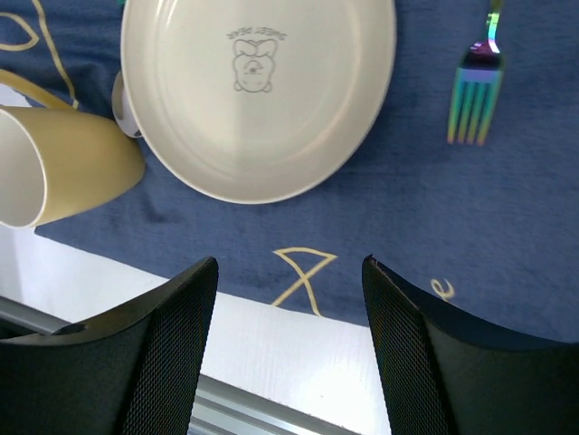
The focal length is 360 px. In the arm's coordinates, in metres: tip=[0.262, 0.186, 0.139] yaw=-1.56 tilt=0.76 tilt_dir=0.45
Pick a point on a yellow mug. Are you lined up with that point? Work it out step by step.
Yellow mug: pixel (67, 159)
Going straight down, the gripper lands at: (349, 212)
Gap right in the picture ≈ -0.173 m
Gap up in the picture ≈ 0.039 m
Picture right, in the arm's axes = (cos(yaw), sin(yaw)) = (cos(-1.56), sin(-1.56)) = (0.011, -1.000)
Picture up, in the arm's axes = (-sin(yaw), cos(yaw)) = (1.000, 0.011)
Move = gap right × picture right + gap up × picture up = -0.173 × (0.011, -1.000) + 0.039 × (1.000, 0.011) = (0.037, 0.173) m
Target = tip + move = (0.262, 0.186) + (0.037, 0.173) = (0.299, 0.359) m
Distance to move = √(0.037² + 0.173²) = 0.177 m
Lined up (within 0.02 m)? 0.177 ≥ 0.02, so no
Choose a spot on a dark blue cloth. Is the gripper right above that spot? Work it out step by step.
Dark blue cloth: pixel (479, 221)
Going straight down, the gripper lands at: (349, 212)
Gap right in the picture ≈ 0.083 m
Gap up in the picture ≈ 0.000 m
Picture right, in the arm's axes = (cos(yaw), sin(yaw)) = (cos(-1.56), sin(-1.56)) = (0.011, -1.000)
Picture up, in the arm's axes = (-sin(yaw), cos(yaw)) = (1.000, 0.011)
Move = gap right × picture right + gap up × picture up = 0.083 × (0.011, -1.000) + 0.000 × (1.000, 0.011) = (0.001, -0.083) m
Target = tip + move = (0.262, 0.186) + (0.001, -0.083) = (0.263, 0.103) m
Distance to move = √(0.001² + (-0.083)²) = 0.083 m
Lined up (within 0.02 m)? 0.083 ≥ 0.02, so no
